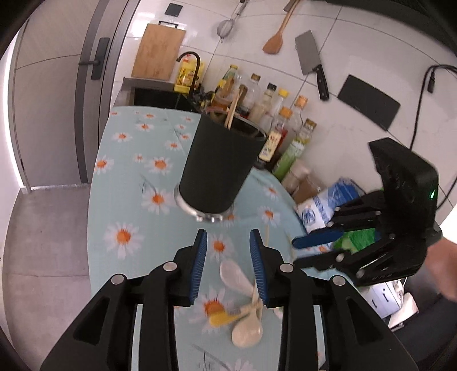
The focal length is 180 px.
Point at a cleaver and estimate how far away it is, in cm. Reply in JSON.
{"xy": [309, 61], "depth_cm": 41.5}
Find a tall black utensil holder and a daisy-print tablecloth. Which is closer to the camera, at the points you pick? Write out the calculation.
Tall black utensil holder: at (221, 162), depth: about 24.1 cm
Daisy-print tablecloth: at (125, 159), depth: about 33.7 cm
Comparison: 24.1 < 33.7
Answer: tall black utensil holder
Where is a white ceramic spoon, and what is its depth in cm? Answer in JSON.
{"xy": [235, 275], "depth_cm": 24.3}
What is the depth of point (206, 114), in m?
0.226
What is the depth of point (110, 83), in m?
0.763
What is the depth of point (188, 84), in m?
0.949
